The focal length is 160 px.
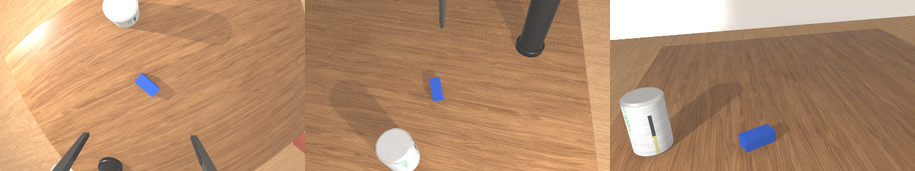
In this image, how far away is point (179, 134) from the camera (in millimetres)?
489

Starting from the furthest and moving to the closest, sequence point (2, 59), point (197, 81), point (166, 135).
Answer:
point (2, 59), point (166, 135), point (197, 81)

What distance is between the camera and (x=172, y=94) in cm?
45.2

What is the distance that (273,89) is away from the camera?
0.47 m

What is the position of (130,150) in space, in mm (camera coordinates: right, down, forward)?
(-74, 218, 494)

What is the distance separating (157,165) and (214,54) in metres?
0.42

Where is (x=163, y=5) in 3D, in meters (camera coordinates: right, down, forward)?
(0.029, -0.216, 0.387)

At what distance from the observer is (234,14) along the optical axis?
15.77 inches

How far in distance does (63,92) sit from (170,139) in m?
0.37

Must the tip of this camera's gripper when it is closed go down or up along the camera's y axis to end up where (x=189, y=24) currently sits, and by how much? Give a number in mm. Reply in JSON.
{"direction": "up", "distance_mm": 216}

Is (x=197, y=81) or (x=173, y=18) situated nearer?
(x=173, y=18)

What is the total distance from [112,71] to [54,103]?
0.750 ft

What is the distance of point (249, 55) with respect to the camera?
1.429 ft

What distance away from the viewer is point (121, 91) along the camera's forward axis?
441 millimetres

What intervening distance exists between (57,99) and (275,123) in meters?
0.84

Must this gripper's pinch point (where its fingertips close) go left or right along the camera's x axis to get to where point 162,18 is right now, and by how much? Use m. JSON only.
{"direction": "right", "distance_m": 0.039}

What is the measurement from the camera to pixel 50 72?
412 millimetres

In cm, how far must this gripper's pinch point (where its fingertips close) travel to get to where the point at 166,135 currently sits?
37.0

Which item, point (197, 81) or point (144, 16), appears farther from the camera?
point (197, 81)

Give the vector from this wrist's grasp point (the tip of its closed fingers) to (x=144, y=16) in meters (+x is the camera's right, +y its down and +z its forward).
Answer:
(-0.010, -0.234, 0.252)

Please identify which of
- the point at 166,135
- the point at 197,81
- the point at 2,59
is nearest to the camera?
the point at 197,81

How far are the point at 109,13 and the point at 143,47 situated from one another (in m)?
0.15

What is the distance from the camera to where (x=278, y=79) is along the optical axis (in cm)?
46.6

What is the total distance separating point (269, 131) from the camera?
0.52 m

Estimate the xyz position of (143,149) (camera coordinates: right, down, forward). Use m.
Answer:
(-0.030, 0.216, 0.496)

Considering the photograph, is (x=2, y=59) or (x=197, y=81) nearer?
(x=197, y=81)

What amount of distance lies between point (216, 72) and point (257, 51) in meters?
0.17
